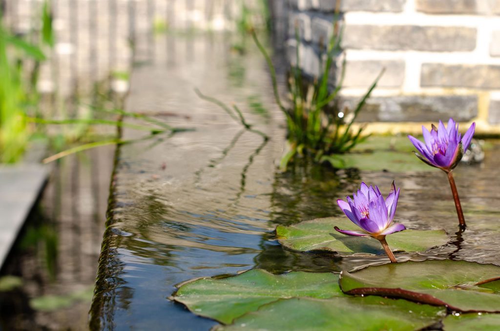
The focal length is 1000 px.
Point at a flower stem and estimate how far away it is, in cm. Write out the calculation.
Position in the image: (456, 201)
Endpoints: (449, 171), (463, 229)
Size in the image = √((463 - 449)² + (229 - 171)²) = 60 px
True size ≈ 6.5 cm
Distance = focal length · true size / size in the image = 1000 · 6.5 / 60 = 108.3 cm
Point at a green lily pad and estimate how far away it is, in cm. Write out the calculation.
Position in the image: (352, 244)
Endpoints: (276, 235), (447, 241)
Size in the image = √((447 - 276)² + (241 - 235)²) = 171 px
True size ≈ 18.8 cm
Distance = focal length · true size / size in the image = 1000 · 18.8 / 171 = 109.9 cm
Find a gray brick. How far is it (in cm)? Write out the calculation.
Position in the image: (415, 107)
Endpoints: (341, 106), (477, 107)
Size in the image = √((477 - 341)² + (107 - 106)²) = 136 px
True size ≈ 22.7 cm
Distance = focal length · true size / size in the image = 1000 · 22.7 / 136 = 166.9 cm
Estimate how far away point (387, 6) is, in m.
1.615
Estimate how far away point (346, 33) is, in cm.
162.4
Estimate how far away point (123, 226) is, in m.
1.125
